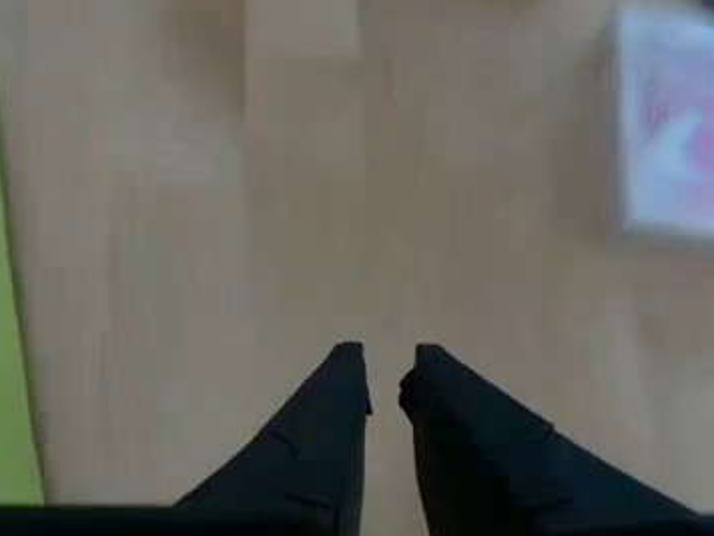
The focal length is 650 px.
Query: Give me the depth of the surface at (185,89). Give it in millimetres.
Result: ~229 millimetres
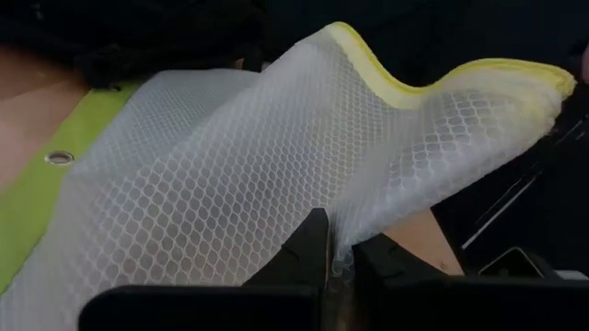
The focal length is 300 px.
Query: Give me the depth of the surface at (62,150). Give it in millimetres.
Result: ~174 millimetres
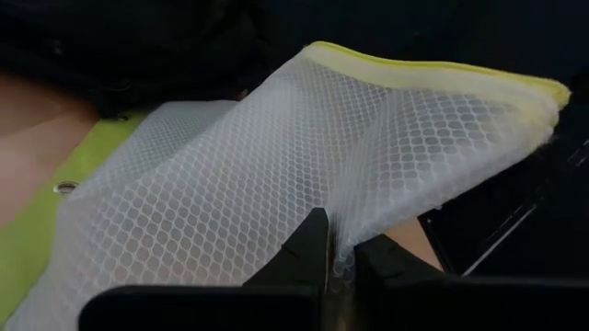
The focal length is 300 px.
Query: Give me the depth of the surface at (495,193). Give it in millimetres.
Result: ~673 millimetres
